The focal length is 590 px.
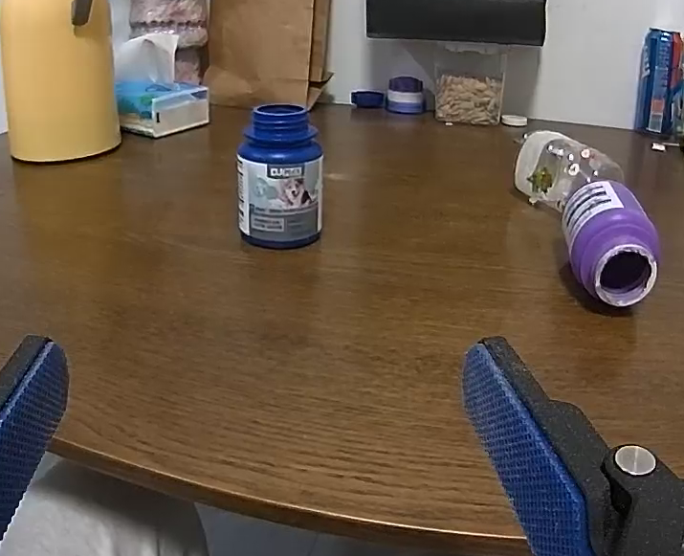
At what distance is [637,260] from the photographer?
0.34 m

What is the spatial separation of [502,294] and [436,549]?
20.3 centimetres

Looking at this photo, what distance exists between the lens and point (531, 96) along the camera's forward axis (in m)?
0.88

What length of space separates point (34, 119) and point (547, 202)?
54.3cm

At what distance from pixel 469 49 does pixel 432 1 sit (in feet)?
0.27

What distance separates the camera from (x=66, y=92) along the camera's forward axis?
0.57m

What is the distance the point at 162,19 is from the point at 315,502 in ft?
2.69

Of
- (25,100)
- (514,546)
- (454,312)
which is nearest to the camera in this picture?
(514,546)

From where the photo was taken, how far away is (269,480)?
23.7 centimetres

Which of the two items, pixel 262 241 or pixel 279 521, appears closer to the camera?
pixel 279 521

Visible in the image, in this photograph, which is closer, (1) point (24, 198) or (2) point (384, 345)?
(2) point (384, 345)

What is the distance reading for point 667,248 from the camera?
0.45 meters

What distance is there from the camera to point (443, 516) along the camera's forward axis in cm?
22.2

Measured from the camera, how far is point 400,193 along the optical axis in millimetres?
554

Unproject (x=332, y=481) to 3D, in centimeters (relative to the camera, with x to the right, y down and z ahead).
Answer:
(-0.2, 8.6, 23.8)

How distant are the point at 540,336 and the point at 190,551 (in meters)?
0.29

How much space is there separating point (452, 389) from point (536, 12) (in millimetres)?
595

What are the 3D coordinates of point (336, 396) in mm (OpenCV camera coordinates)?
(-2, 59, 289)

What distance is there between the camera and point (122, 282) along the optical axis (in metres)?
0.38

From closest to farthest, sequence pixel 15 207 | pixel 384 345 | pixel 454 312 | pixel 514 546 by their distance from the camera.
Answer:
1. pixel 514 546
2. pixel 384 345
3. pixel 454 312
4. pixel 15 207

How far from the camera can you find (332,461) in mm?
248

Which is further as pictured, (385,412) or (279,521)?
(385,412)

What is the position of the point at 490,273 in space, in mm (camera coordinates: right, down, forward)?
(106, -1, 411)
